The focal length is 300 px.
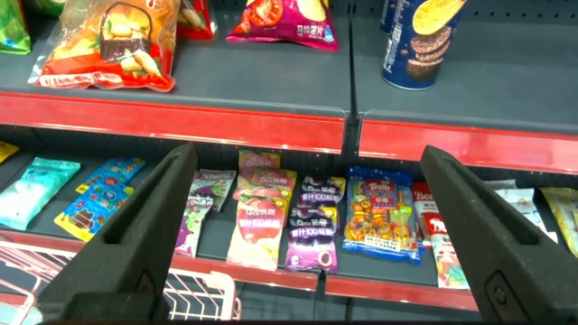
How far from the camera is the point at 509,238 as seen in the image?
80mm

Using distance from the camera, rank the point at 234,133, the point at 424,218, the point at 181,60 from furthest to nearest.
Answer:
1. the point at 424,218
2. the point at 181,60
3. the point at 234,133

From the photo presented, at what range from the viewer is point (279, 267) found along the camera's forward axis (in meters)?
0.637

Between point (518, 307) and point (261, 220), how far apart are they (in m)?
0.617

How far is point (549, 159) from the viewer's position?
31.9 cm

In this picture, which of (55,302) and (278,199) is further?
(278,199)

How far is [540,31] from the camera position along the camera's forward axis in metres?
0.493

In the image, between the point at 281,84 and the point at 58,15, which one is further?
the point at 58,15

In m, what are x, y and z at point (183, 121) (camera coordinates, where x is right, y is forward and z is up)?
(-0.124, 0.352, 0.054)

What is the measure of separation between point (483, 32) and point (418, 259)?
1.453ft

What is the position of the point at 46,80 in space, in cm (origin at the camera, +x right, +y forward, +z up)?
(-31.1, 38.1, 11.1)

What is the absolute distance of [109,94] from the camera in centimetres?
36.5

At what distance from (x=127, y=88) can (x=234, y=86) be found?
0.134m

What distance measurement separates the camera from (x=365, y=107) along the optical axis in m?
0.338

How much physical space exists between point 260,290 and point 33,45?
0.650 meters

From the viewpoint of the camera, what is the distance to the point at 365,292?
0.636 meters

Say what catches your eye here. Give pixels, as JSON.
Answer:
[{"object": "cart", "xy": [195, 298]}]

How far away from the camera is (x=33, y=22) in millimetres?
538
